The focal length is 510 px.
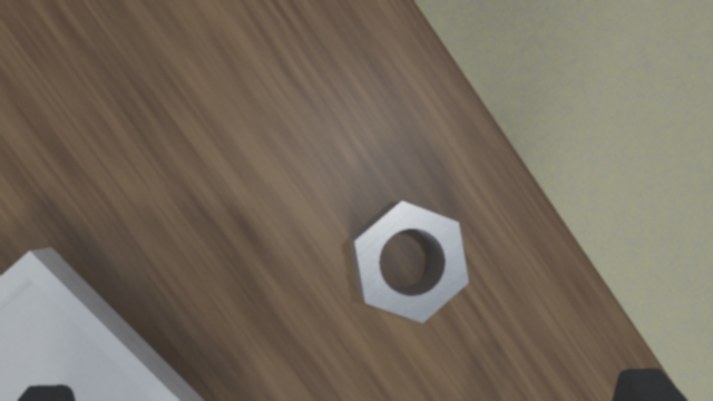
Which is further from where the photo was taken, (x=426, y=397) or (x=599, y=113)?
(x=599, y=113)

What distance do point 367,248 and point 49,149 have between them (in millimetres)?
81

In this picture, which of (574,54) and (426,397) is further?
(574,54)

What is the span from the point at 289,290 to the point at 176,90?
5.8cm

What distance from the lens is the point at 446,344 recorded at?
0.449 feet

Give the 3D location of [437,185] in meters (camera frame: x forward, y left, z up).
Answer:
(0.137, -0.022, 0.004)

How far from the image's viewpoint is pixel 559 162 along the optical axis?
2.847 feet

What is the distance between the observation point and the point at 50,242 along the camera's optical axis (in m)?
0.125

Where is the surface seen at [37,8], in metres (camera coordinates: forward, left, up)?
(0.125, 0.078, 0.047)

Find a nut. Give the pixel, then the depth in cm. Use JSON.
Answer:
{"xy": [437, 275], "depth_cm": 12.7}

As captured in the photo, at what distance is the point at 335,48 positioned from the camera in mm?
134

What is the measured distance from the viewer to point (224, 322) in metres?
0.130

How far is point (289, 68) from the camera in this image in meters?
0.132

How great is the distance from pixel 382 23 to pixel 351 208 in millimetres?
50

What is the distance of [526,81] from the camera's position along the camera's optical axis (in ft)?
2.827

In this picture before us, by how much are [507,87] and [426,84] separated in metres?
0.775

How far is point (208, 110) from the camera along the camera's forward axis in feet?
0.426
